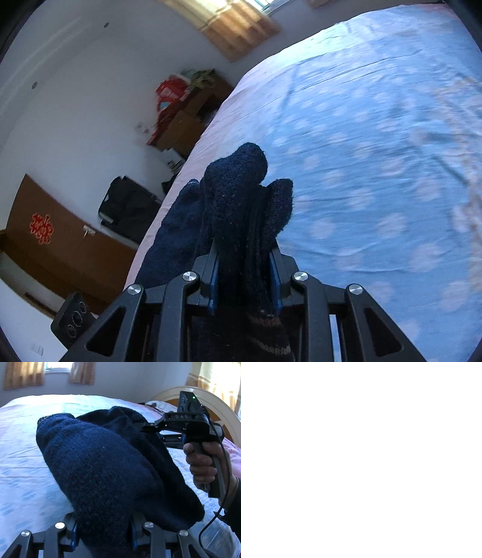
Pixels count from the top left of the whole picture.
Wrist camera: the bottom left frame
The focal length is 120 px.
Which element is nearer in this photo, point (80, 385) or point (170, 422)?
point (170, 422)

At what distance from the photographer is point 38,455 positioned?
268 millimetres

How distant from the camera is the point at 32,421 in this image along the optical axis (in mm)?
416

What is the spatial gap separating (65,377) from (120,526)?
2135 mm

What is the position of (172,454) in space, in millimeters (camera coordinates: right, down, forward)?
(249, -31, 525)

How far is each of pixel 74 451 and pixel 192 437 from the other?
0.229 m

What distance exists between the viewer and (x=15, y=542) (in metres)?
0.036

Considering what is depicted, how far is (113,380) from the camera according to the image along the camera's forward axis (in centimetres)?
179.3

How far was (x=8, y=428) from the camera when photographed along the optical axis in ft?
1.081

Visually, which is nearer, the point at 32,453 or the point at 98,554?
the point at 98,554

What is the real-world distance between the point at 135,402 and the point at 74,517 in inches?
98.06

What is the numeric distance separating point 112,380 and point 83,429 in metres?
2.188

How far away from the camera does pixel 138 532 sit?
2.73 inches

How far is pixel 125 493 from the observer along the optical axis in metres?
0.089

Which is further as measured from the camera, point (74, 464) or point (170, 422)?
point (170, 422)

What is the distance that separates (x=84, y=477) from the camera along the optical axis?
8.7cm

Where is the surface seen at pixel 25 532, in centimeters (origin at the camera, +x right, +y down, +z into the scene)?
(-6.2, 4.8, 4.9)
